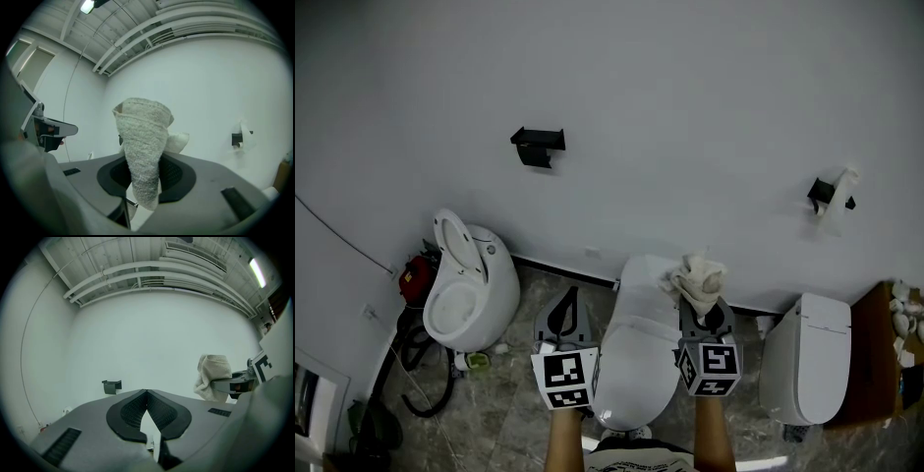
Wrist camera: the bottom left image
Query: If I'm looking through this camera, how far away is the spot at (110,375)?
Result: 773 millimeters
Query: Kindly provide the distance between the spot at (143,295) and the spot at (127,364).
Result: 1244 millimeters
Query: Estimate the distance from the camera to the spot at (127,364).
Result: 793 millimeters
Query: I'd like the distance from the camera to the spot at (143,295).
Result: 1058 millimeters
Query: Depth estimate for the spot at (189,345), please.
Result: 816 millimeters
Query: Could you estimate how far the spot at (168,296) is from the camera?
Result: 1033 millimeters
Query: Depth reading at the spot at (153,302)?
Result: 1002 millimeters
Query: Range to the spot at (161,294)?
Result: 1056 millimeters
